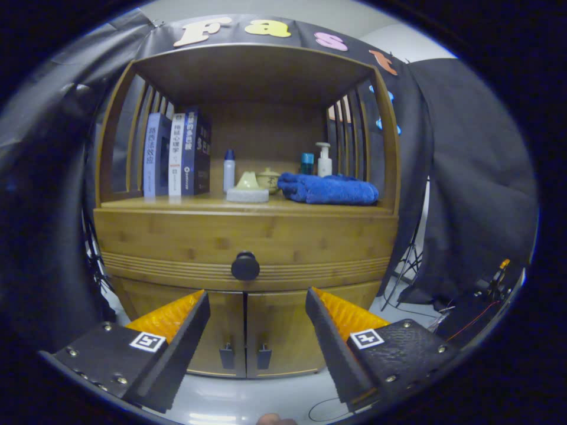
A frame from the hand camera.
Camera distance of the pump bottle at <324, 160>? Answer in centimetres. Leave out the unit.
55.2
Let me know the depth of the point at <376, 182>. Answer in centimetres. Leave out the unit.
40.8
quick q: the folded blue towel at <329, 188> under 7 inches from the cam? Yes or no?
no
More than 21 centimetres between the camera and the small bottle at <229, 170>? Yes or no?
yes
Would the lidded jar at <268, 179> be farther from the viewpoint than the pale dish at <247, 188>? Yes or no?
yes
